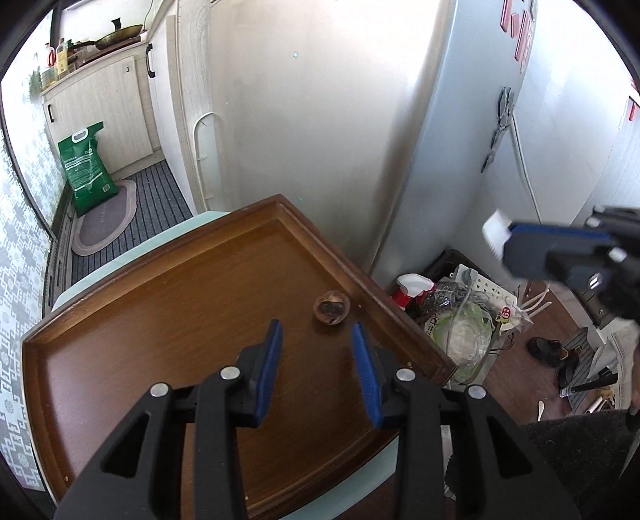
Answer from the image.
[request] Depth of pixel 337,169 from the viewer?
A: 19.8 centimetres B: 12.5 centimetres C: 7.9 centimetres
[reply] A
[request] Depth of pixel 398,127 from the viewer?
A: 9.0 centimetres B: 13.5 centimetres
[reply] B
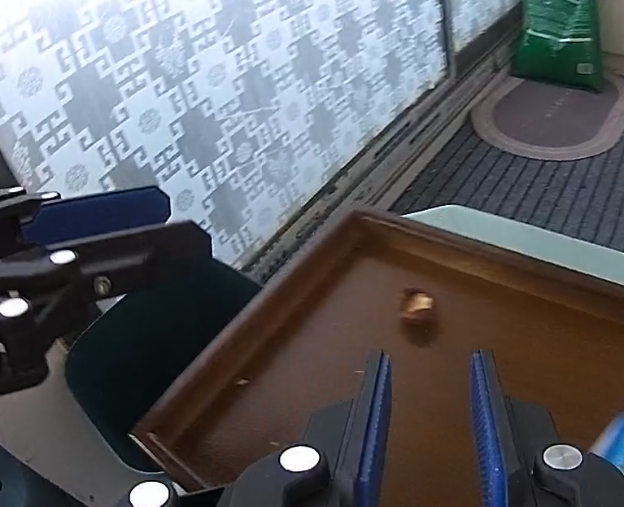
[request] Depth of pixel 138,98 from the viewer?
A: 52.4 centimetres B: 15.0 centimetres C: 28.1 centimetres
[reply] A
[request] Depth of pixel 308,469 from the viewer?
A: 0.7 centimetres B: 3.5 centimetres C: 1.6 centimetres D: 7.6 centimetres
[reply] D
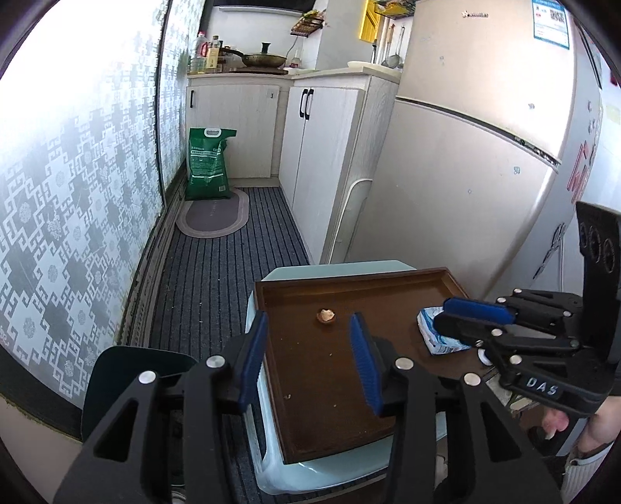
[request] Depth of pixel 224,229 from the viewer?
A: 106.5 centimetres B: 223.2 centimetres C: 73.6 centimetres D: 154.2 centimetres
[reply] A
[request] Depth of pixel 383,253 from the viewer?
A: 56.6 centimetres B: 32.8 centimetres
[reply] A
